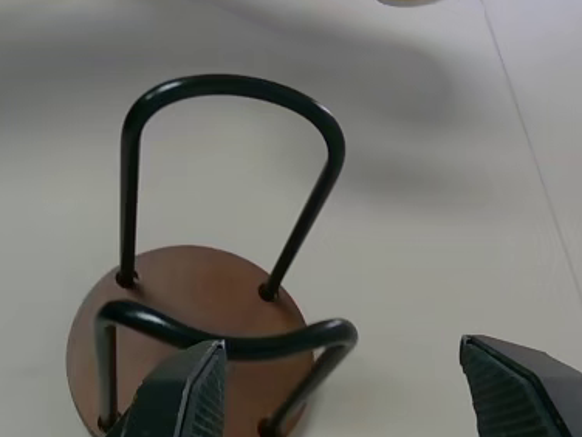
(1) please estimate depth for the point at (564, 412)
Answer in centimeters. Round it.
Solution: 7 centimeters.
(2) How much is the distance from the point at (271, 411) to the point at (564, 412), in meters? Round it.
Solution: 0.18 meters.
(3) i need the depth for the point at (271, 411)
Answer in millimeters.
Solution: 238 millimeters.
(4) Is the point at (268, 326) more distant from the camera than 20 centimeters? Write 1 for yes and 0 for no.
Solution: 1
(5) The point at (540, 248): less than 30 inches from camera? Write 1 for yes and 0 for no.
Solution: 1
